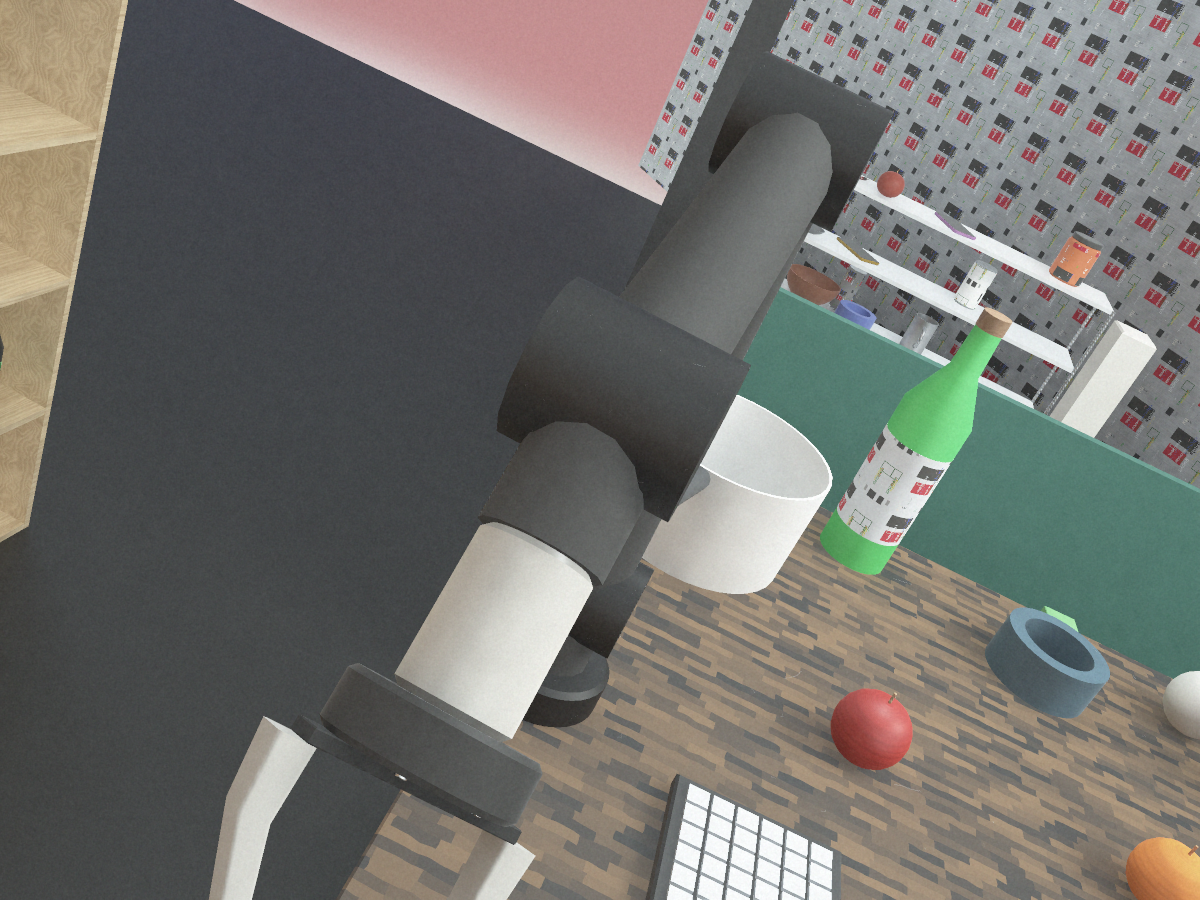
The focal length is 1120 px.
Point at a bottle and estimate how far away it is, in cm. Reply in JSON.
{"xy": [911, 455], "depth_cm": 112.8}
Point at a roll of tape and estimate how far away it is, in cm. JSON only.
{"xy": [1042, 671], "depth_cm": 108.6}
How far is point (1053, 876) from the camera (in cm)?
88.8
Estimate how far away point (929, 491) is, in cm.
115.4
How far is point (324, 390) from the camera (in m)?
2.811
